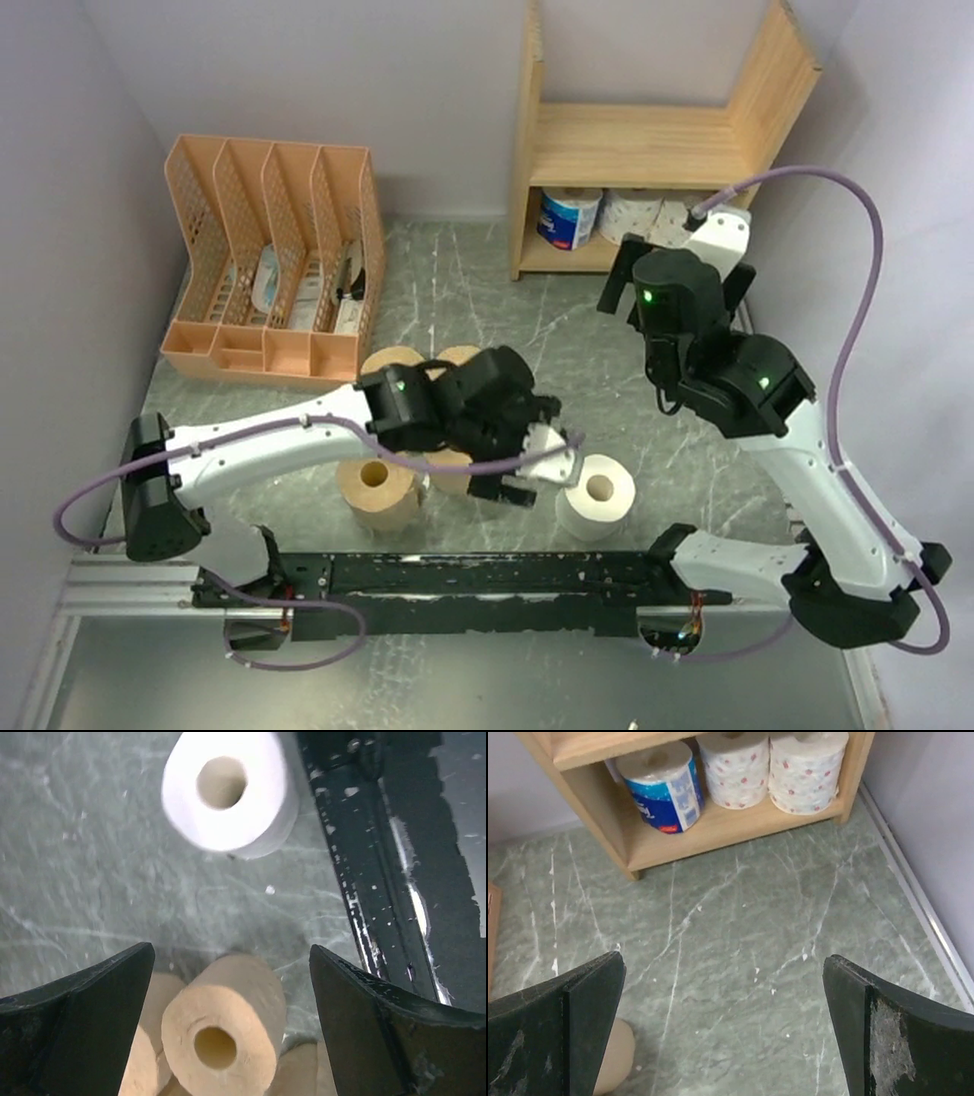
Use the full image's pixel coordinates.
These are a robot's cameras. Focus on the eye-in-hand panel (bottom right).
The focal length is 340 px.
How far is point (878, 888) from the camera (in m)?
0.570
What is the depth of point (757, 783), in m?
0.537
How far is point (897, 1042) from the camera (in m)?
0.087
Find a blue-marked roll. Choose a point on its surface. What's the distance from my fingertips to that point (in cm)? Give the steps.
Where the fingertips would meet: pixel (729, 958), depth: about 14.9 cm
Blue-marked roll: pixel (659, 775), depth: about 47.5 cm
Forward = object depth - fingertip depth = 47.5 - 14.9 = 32.6 cm
Right of the fingertips: about -10.5 cm
Down from the fingertips: about -22.2 cm
Distance = sqrt(forward^2 + right^2 + down^2) = sqrt(32.6^2 + (-10.5)^2 + (-22.2)^2) = 40.8 cm
